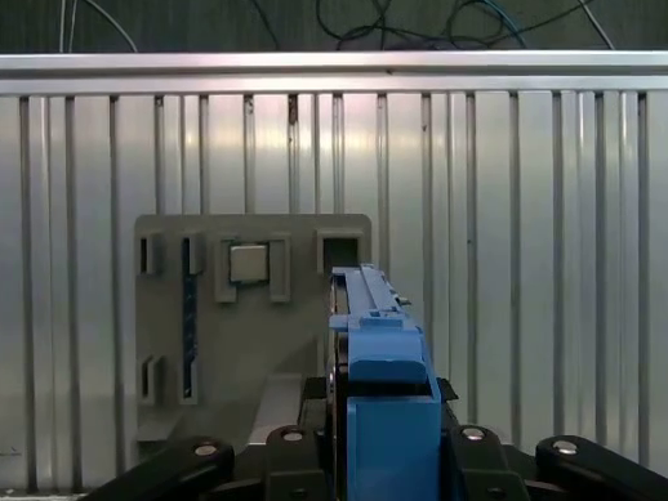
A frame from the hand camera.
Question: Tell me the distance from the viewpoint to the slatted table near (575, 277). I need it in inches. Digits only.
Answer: 18.4

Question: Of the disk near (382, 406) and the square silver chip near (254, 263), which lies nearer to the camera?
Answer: disk

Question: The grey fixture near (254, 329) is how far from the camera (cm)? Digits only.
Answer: 45.1

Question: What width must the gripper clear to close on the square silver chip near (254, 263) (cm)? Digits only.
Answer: 3.2

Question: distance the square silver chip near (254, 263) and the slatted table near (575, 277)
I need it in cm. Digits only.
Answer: 29.1

